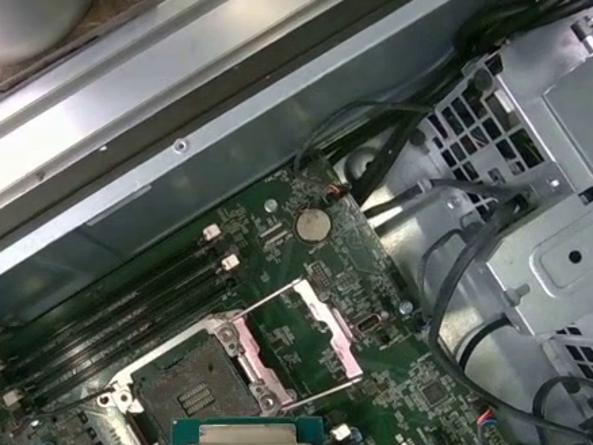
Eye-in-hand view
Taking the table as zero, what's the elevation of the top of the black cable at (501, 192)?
2.6 inches

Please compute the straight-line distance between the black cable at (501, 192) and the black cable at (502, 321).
3.4 inches

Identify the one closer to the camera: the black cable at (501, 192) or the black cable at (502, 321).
The black cable at (501, 192)

